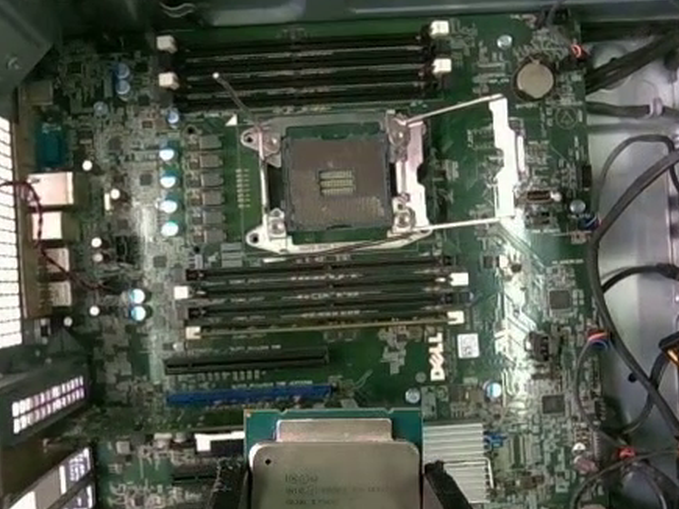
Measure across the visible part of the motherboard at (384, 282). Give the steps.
Real size ≈ 28.8 cm
Endpoints: (60, 294), (583, 275)
Size in the image = √((583 - 60)² + (294 - 275)²) = 523 px
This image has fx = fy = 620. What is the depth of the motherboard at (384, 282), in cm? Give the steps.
Distance = focal length · real size / size in the image = 620 · 28.8 / 523 = 34.1 cm
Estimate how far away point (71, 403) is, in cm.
31.2
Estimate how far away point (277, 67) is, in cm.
34.5
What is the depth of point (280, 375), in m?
0.344
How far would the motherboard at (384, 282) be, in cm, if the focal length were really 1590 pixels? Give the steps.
Distance = focal length · real size / size in the image = 1590 · 28.8 / 523 = 87.6 cm
